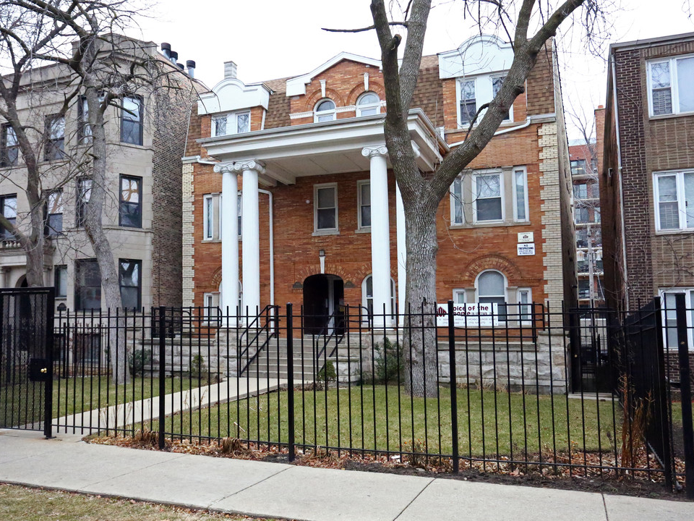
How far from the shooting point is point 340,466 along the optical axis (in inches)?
266

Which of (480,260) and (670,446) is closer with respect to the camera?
(670,446)

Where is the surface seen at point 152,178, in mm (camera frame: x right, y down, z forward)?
(-7204, -3037, 21937)

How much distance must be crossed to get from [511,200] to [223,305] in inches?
353

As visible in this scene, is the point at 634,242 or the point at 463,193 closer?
the point at 634,242

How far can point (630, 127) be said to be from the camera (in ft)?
49.2

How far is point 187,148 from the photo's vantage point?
71.6 ft

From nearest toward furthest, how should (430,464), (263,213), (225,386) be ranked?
(430,464)
(225,386)
(263,213)

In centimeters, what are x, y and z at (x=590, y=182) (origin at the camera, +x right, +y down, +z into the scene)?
(1590, -508, 3814)

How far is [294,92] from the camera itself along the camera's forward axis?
2039cm

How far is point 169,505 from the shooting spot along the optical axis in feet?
18.2

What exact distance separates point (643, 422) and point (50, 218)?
71.3ft

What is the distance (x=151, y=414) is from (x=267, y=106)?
14.8 m

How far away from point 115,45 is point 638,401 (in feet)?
51.0

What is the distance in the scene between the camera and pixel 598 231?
47301 mm

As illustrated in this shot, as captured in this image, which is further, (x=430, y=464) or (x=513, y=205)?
(x=513, y=205)

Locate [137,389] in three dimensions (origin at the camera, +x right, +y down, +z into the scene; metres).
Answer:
(-4.63, 2.86, 13.13)

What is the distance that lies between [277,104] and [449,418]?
14.6 meters

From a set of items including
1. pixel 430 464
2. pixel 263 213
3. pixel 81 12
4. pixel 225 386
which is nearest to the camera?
pixel 430 464

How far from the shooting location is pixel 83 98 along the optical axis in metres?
21.3

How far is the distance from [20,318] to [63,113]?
35.6ft

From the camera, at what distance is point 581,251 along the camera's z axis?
49.7 metres

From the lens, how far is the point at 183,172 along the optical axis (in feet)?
70.8
